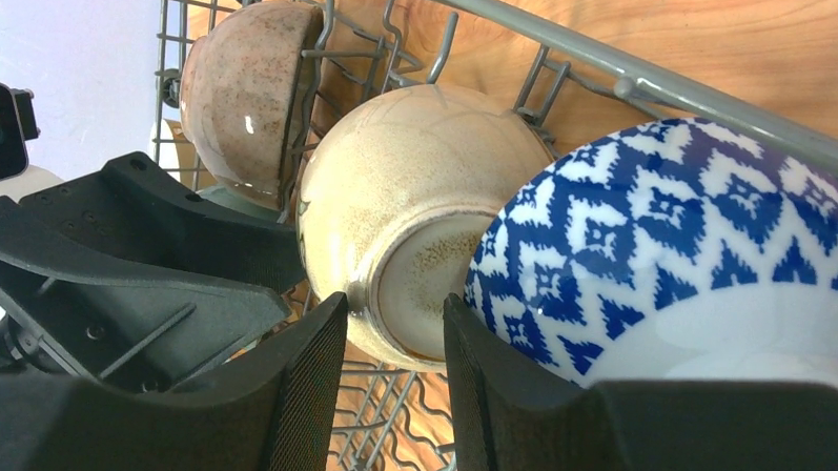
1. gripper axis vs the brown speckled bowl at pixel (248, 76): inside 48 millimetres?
no
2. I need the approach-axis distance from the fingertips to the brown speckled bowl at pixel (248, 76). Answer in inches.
5 inches
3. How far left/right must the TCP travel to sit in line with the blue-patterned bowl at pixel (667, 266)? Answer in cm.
right by 6 centimetres
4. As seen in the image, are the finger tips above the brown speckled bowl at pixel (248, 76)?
no
